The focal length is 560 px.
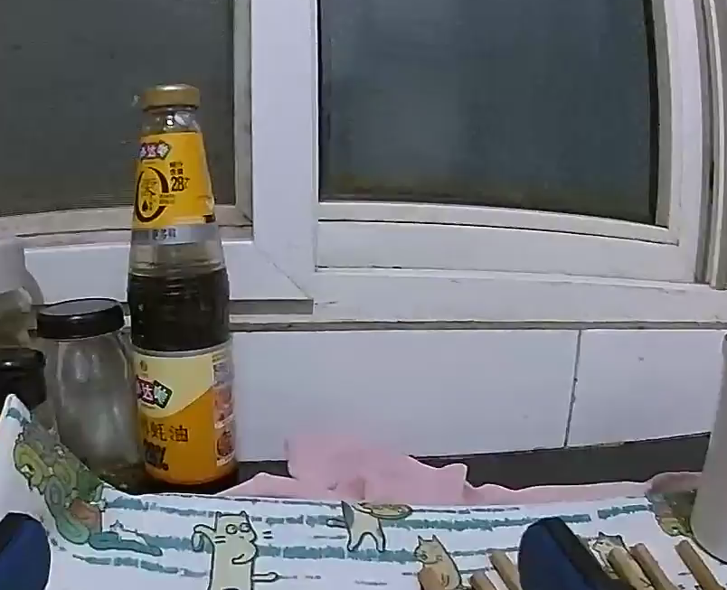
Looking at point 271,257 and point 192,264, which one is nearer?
point 192,264

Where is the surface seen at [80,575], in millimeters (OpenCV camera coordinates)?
(-131, 131, 213)

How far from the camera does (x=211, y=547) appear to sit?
24.0 cm

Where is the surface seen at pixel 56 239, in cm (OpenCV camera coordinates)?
(-21.7, -4.5, 35.5)

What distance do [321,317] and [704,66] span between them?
1.433 ft

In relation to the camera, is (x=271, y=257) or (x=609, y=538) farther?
(x=271, y=257)

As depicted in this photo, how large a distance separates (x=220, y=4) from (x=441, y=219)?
0.785 ft

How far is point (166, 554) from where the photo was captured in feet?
0.756

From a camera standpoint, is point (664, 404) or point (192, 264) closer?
point (192, 264)

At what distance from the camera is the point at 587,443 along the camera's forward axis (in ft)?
1.366

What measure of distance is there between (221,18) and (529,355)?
32.9cm

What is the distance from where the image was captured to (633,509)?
30.6 centimetres

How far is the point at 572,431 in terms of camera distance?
413mm

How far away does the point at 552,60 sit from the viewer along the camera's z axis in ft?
1.476

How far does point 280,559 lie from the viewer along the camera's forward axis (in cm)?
24.6

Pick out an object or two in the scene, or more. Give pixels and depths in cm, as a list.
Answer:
- dark sauce bottle [181, 298]: 29.8 cm

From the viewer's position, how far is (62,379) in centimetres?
29.6

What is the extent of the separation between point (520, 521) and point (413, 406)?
12.3cm
